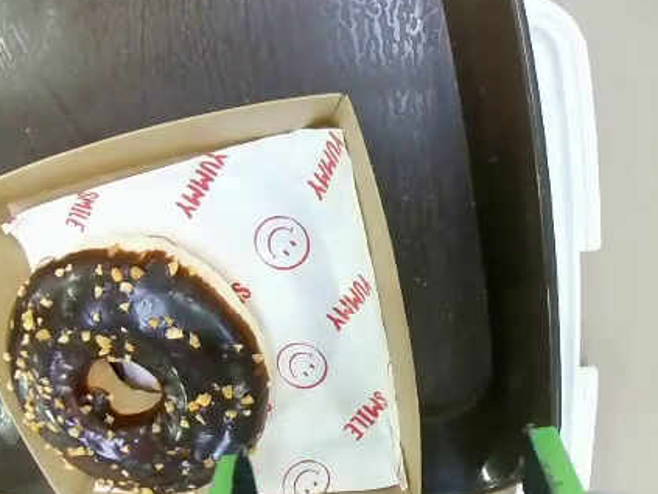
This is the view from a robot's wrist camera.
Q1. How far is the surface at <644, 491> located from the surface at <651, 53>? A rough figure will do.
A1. about 0.41 meters

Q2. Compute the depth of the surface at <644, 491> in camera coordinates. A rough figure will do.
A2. about 0.47 meters

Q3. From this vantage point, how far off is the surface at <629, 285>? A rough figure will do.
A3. about 0.40 meters

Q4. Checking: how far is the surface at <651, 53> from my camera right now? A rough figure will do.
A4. about 0.35 meters

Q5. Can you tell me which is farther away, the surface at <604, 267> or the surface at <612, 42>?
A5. the surface at <604, 267>

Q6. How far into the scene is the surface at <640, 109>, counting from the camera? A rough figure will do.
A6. about 0.36 meters

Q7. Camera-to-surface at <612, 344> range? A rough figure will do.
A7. about 0.42 meters

